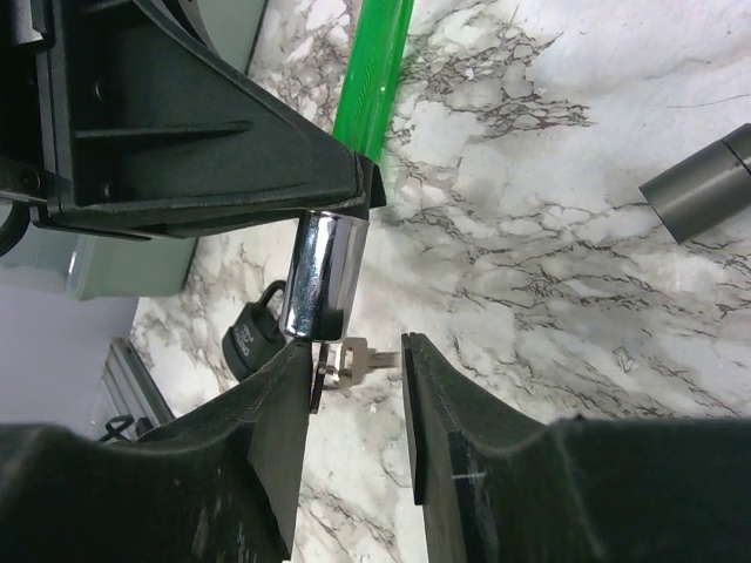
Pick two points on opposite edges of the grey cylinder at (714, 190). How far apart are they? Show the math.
True span ≈ 2.6 cm
Endpoints: (694, 155), (730, 216)
Span in the image = sqrt((730 - 694)^2 + (216 - 155)^2) = 71 px
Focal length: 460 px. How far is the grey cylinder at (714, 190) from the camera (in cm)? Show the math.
Depth = focal length * true span / span in the image = 460 * 2.6 / 71 = 16.8 cm
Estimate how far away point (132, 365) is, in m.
0.645
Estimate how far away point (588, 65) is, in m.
0.233
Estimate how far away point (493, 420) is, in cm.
7.8
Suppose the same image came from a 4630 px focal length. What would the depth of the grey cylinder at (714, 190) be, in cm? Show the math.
Depth = focal length * true span / span in the image = 4630 * 2.6 / 71 = 169.5 cm
